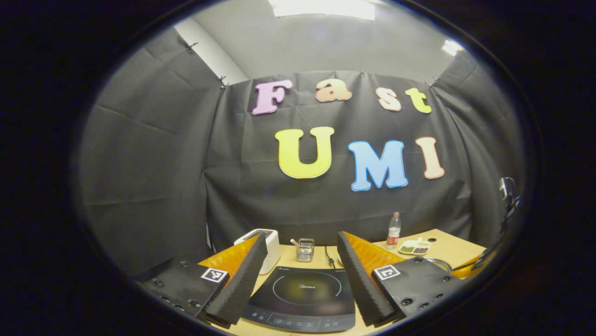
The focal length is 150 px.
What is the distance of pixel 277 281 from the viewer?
1.165ft

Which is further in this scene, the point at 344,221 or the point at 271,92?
the point at 271,92

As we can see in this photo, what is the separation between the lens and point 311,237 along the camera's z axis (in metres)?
0.775

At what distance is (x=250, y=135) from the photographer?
95.2 centimetres

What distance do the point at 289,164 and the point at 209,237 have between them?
0.843 meters

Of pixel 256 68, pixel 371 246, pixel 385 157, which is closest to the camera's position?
pixel 371 246

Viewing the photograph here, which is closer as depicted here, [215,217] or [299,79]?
[215,217]

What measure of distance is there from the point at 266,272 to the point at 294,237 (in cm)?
36.3

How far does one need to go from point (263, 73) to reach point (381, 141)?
2.748 m

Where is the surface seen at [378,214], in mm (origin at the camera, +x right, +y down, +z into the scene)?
(473, 304, 745)

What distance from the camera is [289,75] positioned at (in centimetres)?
106.4

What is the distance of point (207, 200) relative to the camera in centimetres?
86.6

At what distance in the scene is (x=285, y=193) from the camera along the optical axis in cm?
84.3

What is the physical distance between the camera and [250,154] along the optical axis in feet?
3.016

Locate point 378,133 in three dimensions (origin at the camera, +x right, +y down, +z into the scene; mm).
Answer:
(523, -259, 845)

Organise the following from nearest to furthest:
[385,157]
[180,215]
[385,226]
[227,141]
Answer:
[180,215], [385,226], [385,157], [227,141]

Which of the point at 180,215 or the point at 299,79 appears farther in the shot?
the point at 299,79

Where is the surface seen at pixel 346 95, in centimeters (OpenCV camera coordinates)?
(35.4, -59.7, 92.8)

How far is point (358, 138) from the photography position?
858mm

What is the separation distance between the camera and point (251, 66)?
83.87 inches

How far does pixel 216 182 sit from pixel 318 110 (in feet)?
2.884

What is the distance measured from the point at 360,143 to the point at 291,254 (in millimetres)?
818

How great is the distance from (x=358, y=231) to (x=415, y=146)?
2.448 feet
